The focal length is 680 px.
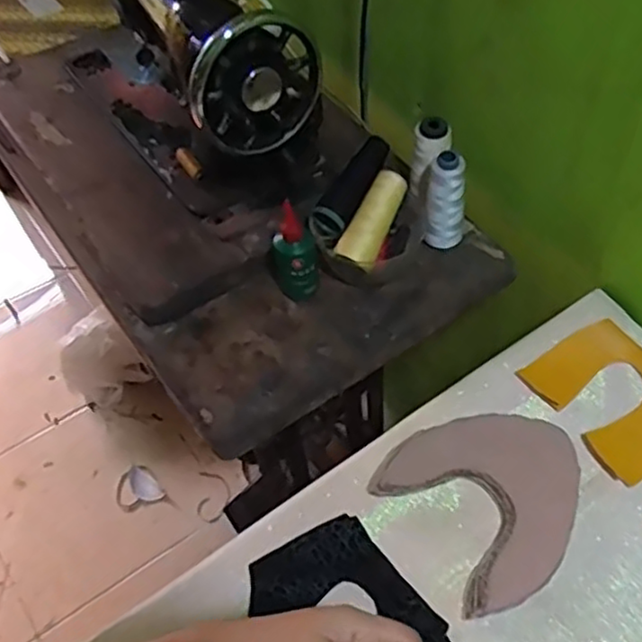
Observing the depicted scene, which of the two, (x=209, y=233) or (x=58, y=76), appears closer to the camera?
(x=209, y=233)

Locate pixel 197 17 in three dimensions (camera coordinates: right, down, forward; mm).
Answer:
(-119, -299, 726)

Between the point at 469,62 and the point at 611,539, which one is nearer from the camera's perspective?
the point at 611,539

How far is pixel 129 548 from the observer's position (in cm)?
133.6

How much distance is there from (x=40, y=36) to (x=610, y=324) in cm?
85.5

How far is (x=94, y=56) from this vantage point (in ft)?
3.26

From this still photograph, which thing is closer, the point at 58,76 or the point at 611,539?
the point at 611,539

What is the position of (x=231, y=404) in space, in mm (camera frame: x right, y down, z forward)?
(-85, 82, 673)

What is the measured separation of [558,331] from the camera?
664mm

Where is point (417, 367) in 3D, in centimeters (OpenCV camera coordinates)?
(15.6, 7.5, 107.5)

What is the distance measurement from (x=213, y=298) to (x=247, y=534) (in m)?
0.27

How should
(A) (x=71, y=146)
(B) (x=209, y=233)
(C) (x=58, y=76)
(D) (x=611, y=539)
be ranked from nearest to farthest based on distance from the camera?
(D) (x=611, y=539)
(B) (x=209, y=233)
(A) (x=71, y=146)
(C) (x=58, y=76)

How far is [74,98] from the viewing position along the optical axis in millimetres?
958

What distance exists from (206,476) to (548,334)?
0.92m

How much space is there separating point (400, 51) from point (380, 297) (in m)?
0.30

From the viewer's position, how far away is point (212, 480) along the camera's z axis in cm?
139.3

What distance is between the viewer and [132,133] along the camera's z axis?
2.946 feet

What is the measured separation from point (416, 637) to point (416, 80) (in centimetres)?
66.9

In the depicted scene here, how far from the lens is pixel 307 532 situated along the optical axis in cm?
57.1

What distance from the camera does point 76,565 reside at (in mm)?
1327

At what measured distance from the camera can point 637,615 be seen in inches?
20.00

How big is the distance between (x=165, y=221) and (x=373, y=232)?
241mm

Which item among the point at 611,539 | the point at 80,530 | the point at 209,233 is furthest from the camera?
the point at 80,530
